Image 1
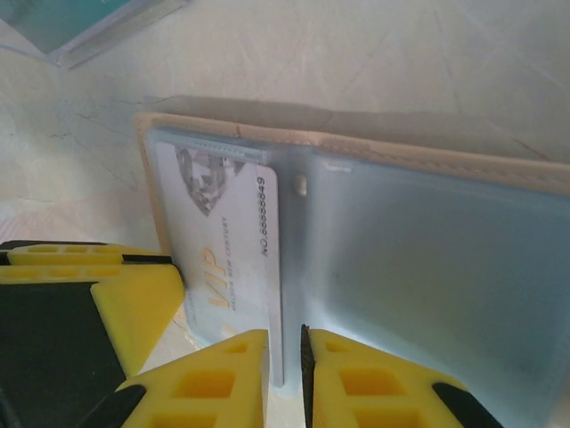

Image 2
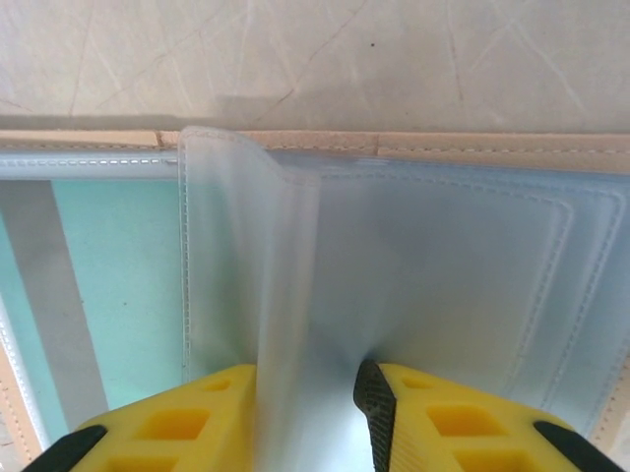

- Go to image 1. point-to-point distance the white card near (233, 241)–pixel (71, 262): 7.2 centimeters.
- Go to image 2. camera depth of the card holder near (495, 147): 7.4 centimeters.
